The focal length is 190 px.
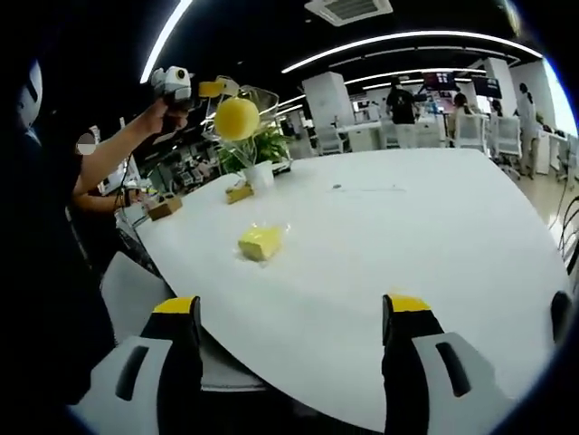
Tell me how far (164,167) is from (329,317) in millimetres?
6241

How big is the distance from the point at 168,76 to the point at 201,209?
826 millimetres

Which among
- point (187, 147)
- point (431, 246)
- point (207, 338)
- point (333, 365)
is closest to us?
point (333, 365)

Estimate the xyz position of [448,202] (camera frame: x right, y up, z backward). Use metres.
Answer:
(0.397, 0.029, -0.362)

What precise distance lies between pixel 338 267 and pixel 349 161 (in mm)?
758

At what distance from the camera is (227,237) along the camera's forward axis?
0.570 m

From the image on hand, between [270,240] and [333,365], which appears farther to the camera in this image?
[270,240]

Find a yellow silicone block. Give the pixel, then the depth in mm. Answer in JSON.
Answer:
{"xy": [261, 243], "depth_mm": 397}

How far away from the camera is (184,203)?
1.384 m

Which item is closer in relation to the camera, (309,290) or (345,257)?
(309,290)

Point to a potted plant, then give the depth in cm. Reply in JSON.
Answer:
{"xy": [260, 159], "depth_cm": 90.0}

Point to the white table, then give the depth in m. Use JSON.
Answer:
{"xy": [433, 236], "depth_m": 0.294}

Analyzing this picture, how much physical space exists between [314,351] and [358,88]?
21.740 feet

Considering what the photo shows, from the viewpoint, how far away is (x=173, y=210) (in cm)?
122.0

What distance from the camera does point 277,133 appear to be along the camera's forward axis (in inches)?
35.91

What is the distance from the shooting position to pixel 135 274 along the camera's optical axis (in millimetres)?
336

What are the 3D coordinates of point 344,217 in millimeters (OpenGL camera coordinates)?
(135, -10, -471)

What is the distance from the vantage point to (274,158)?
90.7 cm

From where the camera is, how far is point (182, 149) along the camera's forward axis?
4.986 meters

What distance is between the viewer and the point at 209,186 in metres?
1.689
